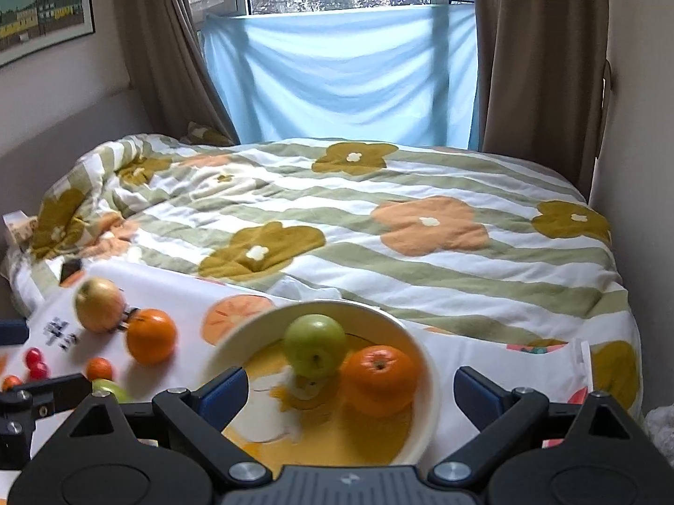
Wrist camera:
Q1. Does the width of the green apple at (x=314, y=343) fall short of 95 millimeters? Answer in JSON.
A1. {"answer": true}

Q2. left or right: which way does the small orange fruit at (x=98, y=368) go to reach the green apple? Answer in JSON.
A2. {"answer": "right"}

